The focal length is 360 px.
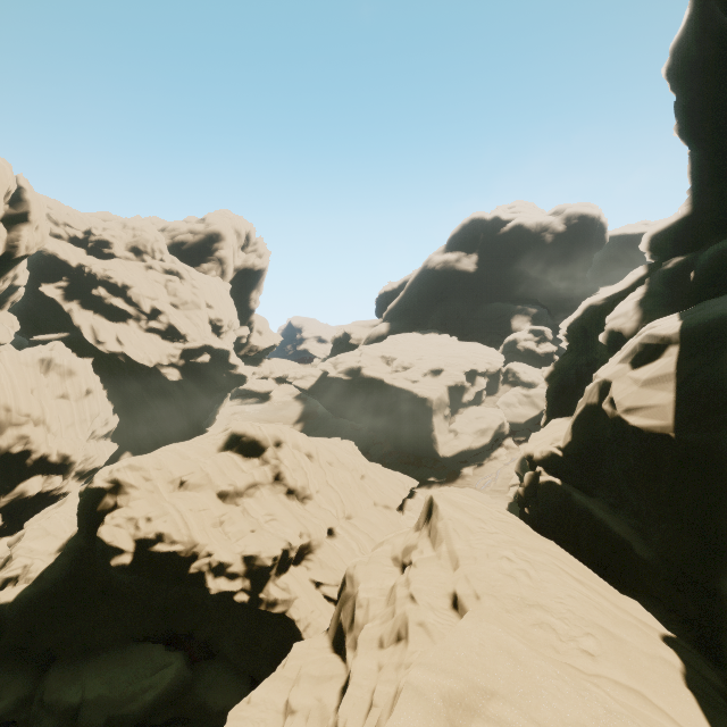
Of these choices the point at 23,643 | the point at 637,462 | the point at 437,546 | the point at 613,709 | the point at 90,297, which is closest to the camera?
the point at 613,709

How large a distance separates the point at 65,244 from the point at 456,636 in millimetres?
76203

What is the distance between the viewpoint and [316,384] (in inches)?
2453

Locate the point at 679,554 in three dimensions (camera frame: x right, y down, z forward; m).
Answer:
(10.28, 6.22, 11.81)

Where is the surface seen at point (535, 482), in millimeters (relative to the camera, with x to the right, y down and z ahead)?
(9816, 6771, 20734)

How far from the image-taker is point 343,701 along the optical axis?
27.6 feet

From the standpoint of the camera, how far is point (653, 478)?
1359 cm

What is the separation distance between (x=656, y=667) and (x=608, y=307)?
25.6m

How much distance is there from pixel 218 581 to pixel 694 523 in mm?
19230

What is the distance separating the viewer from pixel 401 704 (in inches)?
245

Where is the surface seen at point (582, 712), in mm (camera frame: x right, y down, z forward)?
(3621, 5784, 6020)

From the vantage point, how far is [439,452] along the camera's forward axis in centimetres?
4516

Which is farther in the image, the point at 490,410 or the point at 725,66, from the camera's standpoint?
the point at 490,410

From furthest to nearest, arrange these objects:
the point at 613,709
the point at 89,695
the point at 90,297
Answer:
the point at 90,297, the point at 89,695, the point at 613,709

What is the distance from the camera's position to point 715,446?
450 inches

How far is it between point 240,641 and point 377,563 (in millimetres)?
11049

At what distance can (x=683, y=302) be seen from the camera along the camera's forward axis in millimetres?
20031

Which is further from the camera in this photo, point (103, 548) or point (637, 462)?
point (103, 548)

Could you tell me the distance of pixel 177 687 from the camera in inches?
674

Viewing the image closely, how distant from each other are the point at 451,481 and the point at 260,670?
97.0 ft

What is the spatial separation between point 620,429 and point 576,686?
1142cm

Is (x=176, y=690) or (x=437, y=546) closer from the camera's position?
(x=437, y=546)

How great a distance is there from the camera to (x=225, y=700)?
17.1 m
